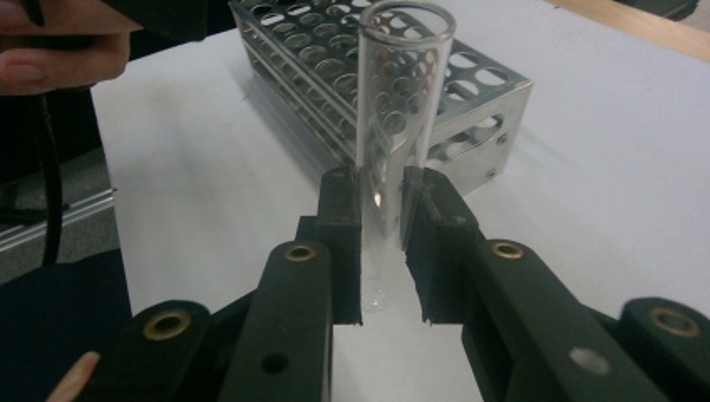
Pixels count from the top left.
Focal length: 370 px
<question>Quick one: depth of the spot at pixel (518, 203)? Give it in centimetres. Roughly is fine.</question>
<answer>24 cm</answer>
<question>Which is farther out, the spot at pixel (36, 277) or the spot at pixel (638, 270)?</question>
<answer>The spot at pixel (36, 277)</answer>
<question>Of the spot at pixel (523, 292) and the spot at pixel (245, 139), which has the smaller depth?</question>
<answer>The spot at pixel (523, 292)</answer>
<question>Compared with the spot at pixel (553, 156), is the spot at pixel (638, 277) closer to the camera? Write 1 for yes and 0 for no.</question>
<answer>1</answer>
